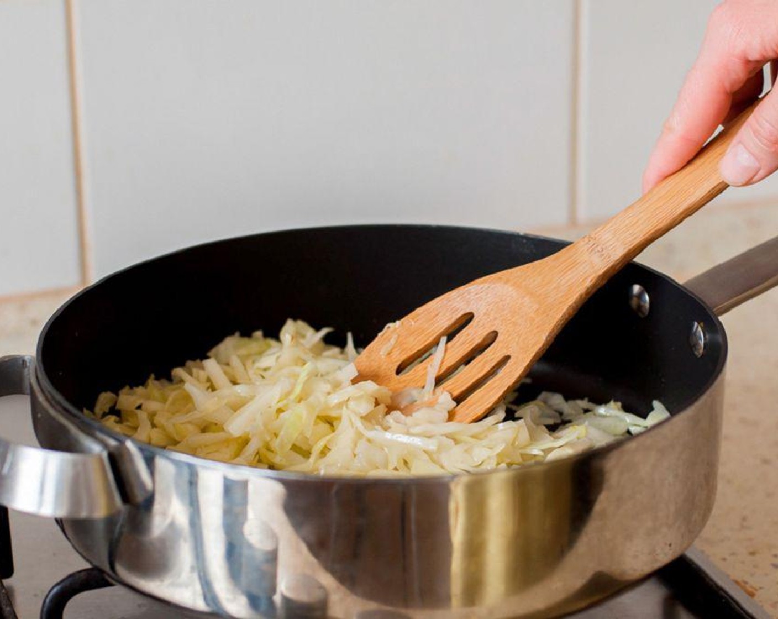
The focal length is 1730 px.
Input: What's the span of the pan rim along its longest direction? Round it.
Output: ~23cm
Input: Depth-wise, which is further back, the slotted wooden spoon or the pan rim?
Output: The slotted wooden spoon
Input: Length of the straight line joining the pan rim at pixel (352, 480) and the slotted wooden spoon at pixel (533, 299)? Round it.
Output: ~19cm
